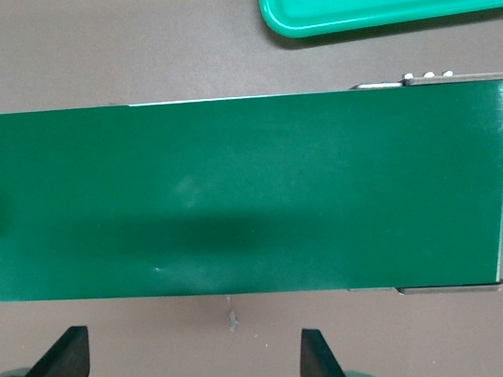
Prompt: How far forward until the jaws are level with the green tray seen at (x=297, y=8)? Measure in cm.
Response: 17.2 cm

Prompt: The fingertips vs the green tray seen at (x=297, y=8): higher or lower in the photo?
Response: lower

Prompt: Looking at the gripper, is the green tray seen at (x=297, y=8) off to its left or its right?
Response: right

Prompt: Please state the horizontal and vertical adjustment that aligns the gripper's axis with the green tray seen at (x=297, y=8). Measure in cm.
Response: 7.8 cm right and 21.3 cm up

